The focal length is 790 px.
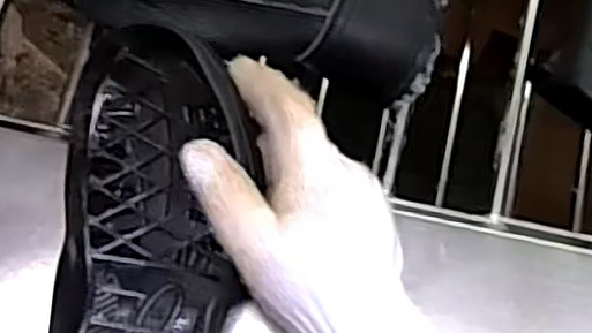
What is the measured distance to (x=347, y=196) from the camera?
1.306 ft

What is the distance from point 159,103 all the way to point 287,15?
0.297 ft

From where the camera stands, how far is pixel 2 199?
0.471 metres

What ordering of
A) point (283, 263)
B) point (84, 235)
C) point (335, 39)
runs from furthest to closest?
point (335, 39) > point (84, 235) > point (283, 263)

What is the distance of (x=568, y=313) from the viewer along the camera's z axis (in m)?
0.449

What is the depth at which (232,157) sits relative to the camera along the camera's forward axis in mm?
404

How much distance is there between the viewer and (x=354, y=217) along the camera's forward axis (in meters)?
0.399

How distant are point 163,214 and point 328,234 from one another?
0.331 feet

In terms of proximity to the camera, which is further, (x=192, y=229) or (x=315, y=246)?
(x=192, y=229)

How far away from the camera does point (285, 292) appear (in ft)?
1.237

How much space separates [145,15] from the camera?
0.466m

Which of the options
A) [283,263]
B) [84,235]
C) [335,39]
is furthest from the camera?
[335,39]

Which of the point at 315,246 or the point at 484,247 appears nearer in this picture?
the point at 315,246

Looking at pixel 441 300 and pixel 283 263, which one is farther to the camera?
pixel 441 300

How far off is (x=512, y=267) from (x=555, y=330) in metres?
0.041

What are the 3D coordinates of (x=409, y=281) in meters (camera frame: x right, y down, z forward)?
(0.064, 0.066, 0.455)

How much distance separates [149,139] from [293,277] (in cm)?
12.7

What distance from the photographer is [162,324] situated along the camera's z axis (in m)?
0.408

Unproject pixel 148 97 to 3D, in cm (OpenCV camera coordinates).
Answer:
(-8.4, -3.9, 45.0)

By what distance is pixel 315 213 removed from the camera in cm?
38.6

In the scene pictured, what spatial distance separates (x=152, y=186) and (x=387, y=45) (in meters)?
0.163

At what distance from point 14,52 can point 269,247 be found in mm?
506

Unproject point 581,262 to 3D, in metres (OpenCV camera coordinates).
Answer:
(0.160, 0.055, 0.457)
